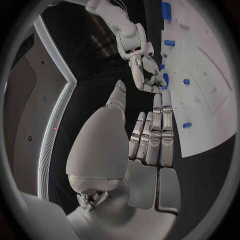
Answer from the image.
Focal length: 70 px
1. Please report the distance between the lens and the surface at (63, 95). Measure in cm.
107.7 centimetres
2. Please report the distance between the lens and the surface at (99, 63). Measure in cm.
130.0 centimetres
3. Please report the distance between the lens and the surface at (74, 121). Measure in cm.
97.9 centimetres
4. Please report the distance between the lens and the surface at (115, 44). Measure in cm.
99.3 centimetres
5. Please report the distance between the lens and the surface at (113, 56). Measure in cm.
116.6 centimetres
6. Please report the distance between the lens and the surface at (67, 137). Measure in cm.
88.7 centimetres
